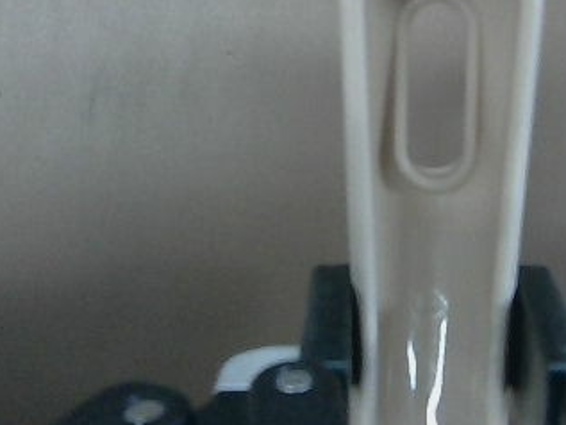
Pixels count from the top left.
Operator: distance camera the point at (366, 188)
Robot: 0.146 m.
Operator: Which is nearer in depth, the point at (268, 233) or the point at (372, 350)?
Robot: The point at (372, 350).
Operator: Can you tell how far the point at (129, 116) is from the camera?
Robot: 0.239 m.
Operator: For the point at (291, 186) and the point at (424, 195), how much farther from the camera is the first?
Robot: 0.079 m.
